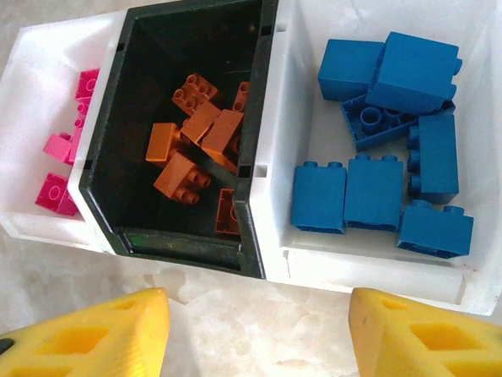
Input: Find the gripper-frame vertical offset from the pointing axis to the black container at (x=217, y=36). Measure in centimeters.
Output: Shift 6.1 cm up.
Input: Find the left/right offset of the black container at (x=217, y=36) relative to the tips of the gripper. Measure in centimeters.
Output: Close to 3.0 cm to the left.
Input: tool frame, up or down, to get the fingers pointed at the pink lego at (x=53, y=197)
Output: For pointing at the pink lego at (x=53, y=197), the required vertical shift in the gripper's own frame is down.
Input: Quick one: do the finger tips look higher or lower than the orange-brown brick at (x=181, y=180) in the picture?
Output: The finger tips are lower in the picture.
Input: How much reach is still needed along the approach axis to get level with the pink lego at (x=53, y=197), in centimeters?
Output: Approx. 19.5 cm.
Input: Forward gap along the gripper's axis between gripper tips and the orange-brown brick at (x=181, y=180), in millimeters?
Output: Roughly 151 mm ahead of the tips.
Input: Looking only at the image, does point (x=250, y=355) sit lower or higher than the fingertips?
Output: In the image, point (x=250, y=355) appears lower than the fingertips.
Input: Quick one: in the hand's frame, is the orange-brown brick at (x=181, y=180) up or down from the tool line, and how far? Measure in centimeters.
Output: Shift 3.4 cm down.
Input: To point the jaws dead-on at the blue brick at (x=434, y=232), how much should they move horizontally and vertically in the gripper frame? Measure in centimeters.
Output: You'd move 8.9 cm to the right and 2.4 cm down.
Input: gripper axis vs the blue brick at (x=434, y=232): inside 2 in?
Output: no
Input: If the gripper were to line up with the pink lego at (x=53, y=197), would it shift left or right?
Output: Left, I think.
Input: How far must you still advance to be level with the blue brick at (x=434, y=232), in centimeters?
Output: Looks like 6.9 cm.
